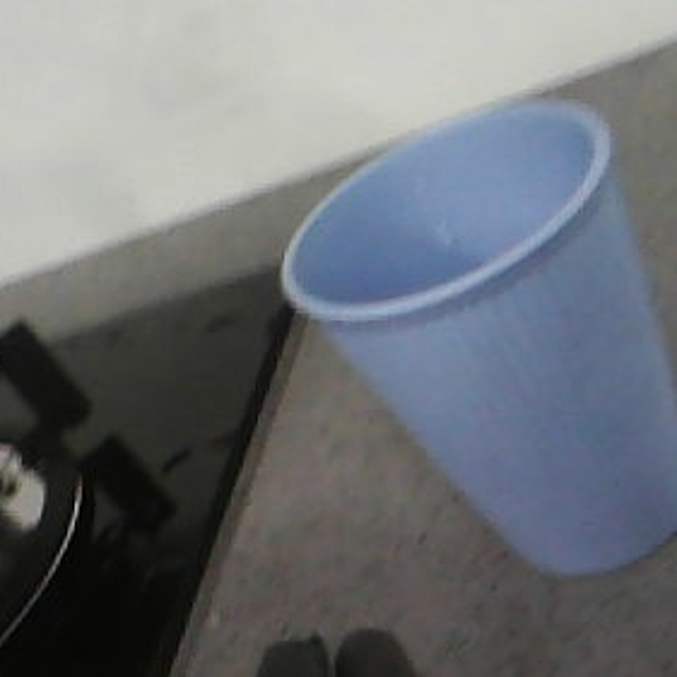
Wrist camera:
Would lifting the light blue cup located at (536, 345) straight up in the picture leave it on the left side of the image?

no

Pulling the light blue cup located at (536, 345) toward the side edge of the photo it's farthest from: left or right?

left

